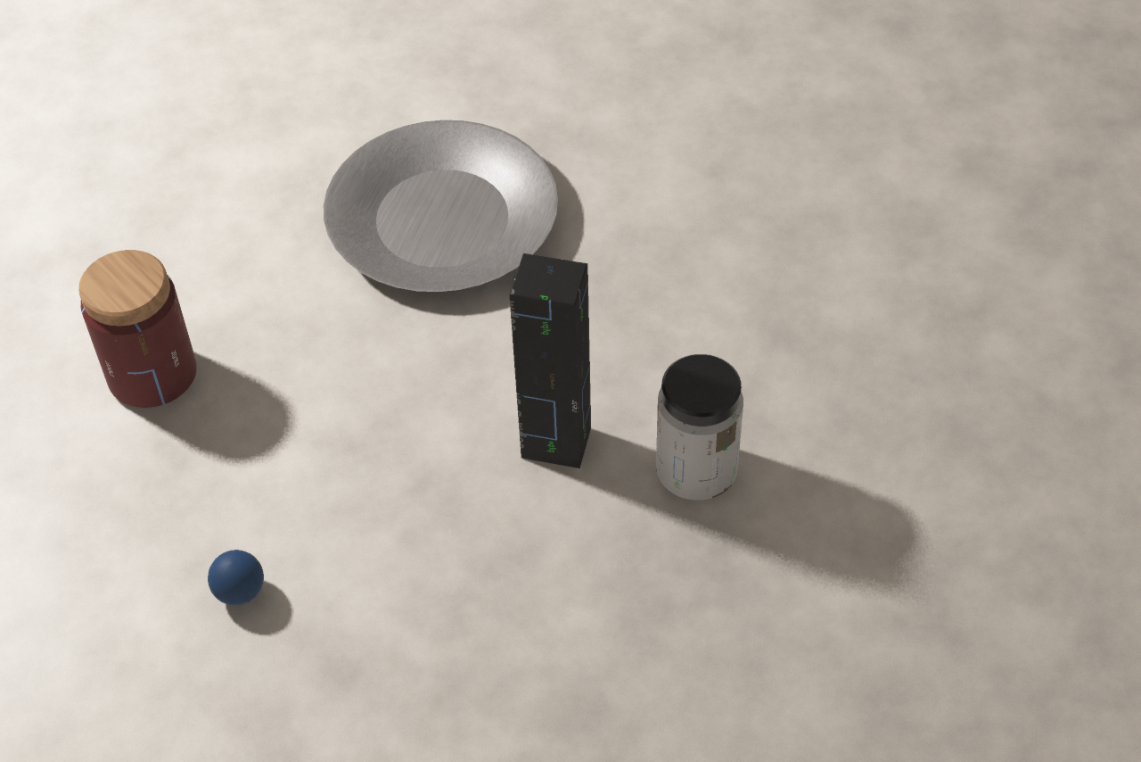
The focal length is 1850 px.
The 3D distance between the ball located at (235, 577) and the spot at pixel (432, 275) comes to 0.32 m.
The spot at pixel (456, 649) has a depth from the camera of 1.29 m.
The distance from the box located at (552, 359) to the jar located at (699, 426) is 0.11 m.
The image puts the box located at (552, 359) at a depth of 1.28 m.
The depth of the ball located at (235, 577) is 1.28 m.
